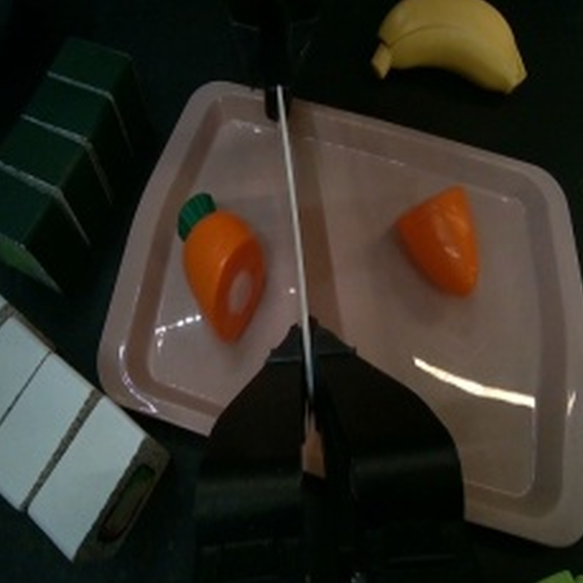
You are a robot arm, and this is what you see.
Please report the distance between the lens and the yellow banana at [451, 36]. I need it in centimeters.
It's roughly 25.8 cm from the lens.
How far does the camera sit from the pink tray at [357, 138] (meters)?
The camera is 0.249 m from the pink tray at [357, 138].
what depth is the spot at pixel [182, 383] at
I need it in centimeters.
That's 20.0 cm.
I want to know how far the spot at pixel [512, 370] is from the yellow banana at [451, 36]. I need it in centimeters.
About 16.6 cm.
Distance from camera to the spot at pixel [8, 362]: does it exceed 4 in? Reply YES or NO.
YES
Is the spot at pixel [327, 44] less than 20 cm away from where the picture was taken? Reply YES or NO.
NO
